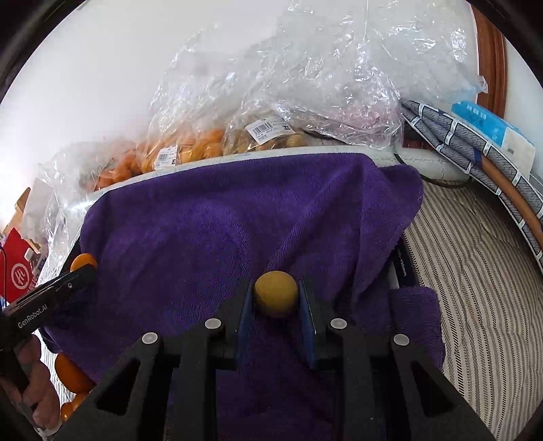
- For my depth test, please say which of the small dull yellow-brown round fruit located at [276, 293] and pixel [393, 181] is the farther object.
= pixel [393, 181]
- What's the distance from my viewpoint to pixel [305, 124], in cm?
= 20.0
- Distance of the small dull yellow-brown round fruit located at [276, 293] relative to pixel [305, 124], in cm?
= 17.6
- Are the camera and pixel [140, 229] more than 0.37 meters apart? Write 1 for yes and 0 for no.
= 0
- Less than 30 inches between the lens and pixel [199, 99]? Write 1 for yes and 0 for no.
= 1
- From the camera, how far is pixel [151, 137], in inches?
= 11.8
